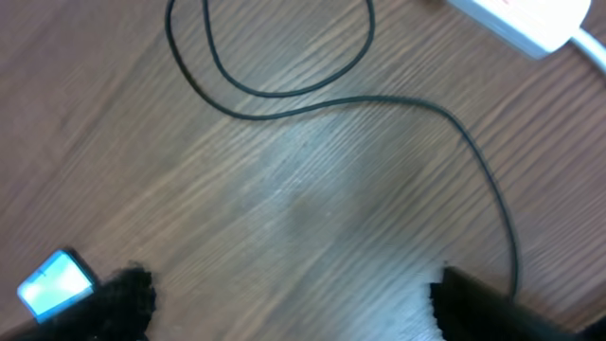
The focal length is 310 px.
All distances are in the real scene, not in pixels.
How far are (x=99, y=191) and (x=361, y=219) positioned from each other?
27.6cm

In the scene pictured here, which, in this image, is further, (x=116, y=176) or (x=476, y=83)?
(x=116, y=176)

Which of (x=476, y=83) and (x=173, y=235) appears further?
(x=173, y=235)

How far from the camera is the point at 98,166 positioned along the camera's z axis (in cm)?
32.7

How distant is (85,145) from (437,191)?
367 millimetres

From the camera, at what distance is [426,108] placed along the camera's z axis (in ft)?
0.955

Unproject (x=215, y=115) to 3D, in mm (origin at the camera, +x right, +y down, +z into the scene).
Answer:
(-86, -55, 313)

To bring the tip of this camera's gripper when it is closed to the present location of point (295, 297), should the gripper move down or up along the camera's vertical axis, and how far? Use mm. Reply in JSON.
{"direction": "down", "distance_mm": 92}

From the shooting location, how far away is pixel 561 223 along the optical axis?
277 mm

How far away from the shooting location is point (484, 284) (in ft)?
0.934

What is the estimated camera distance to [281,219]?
0.305 meters

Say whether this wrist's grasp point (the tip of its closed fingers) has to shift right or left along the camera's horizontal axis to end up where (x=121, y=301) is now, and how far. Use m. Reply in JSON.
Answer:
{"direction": "left", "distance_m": 0.043}

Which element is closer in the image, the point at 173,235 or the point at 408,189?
the point at 408,189

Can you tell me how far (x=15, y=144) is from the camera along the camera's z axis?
0.337 meters

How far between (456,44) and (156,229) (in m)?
0.350

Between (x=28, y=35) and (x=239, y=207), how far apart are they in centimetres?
30.4

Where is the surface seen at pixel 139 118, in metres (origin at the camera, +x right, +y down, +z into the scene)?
(-0.169, -0.053, 0.322)

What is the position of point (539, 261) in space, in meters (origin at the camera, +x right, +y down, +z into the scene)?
(0.219, 0.085, 0.279)

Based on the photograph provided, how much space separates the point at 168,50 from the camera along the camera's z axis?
1.048 ft

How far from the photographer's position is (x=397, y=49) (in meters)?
0.294

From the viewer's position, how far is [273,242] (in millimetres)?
306

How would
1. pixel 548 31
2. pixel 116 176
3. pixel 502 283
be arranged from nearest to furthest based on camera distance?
1. pixel 548 31
2. pixel 502 283
3. pixel 116 176

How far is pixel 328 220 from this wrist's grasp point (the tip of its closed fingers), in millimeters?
208

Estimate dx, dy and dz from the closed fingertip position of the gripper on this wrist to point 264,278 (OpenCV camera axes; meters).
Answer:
(-0.035, 0.074, 0.212)

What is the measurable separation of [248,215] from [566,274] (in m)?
0.300

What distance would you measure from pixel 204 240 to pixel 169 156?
94 millimetres

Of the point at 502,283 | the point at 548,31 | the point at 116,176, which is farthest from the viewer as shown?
the point at 116,176
